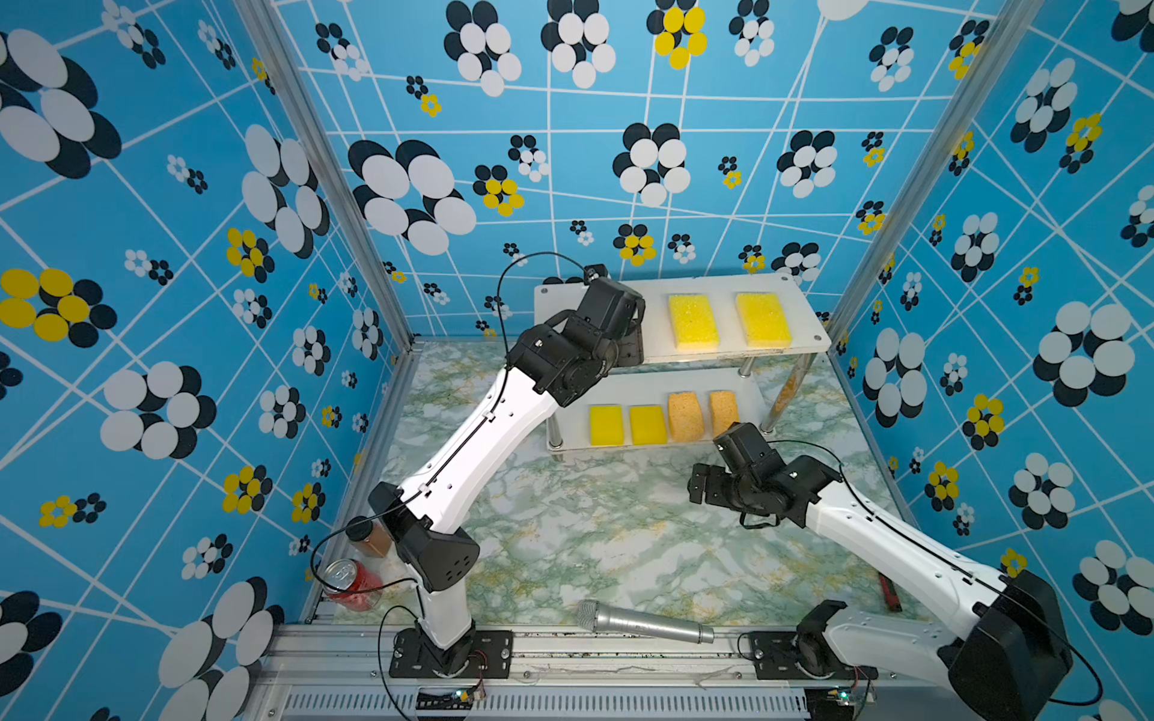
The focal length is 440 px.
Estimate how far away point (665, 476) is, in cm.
97.0
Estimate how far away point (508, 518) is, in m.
0.91
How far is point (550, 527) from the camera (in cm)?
90.0
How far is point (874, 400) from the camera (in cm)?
108.1
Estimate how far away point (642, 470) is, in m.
0.98
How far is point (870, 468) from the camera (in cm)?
97.6
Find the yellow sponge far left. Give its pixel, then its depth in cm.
(605, 422), 97.2 cm
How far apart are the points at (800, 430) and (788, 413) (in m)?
0.06
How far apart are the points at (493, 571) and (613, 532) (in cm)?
24.4
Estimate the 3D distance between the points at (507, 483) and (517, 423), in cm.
54.3
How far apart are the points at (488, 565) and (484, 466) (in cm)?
48.8
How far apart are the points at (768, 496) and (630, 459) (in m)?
0.44
